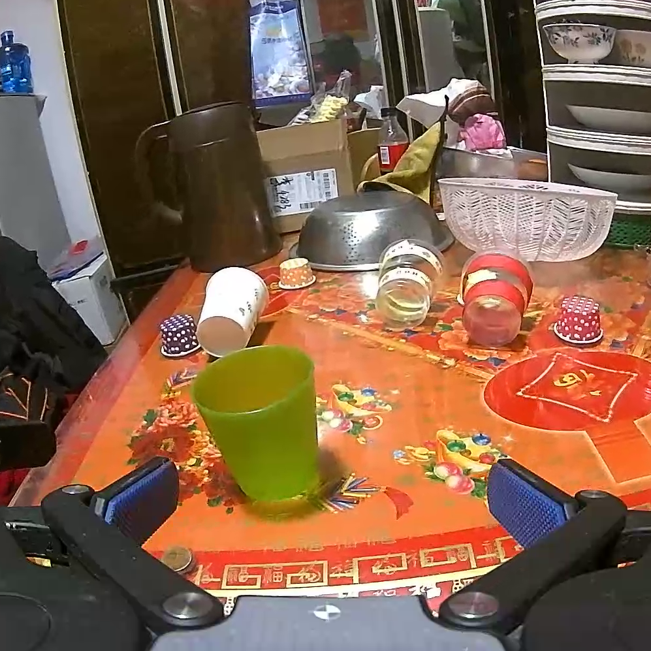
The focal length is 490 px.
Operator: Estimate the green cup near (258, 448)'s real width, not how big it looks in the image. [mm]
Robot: 64 millimeters
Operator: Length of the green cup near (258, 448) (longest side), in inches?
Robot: 4.0 inches
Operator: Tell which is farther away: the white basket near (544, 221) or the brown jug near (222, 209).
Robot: the brown jug
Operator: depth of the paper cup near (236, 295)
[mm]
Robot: 487 millimeters
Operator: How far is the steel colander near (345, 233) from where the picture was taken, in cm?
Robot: 68.0 centimeters
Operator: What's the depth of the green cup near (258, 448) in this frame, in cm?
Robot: 27.3 centimeters
